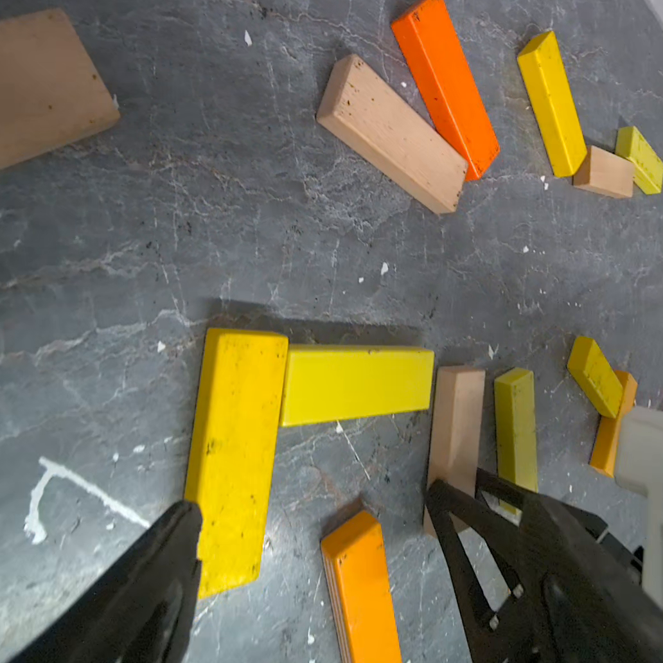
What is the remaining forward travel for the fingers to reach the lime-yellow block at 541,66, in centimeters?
24.8 cm
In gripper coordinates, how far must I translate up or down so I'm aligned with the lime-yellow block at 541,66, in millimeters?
Up 81 mm
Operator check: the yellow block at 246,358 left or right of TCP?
Left
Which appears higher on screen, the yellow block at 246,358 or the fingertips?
The yellow block at 246,358
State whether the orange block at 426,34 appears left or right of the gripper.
Right
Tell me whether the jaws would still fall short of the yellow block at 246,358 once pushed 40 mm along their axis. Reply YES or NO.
YES
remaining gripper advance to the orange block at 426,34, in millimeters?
179 mm
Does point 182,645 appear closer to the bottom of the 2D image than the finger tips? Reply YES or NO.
YES
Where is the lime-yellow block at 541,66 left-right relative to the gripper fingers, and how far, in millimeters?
Right 117 mm
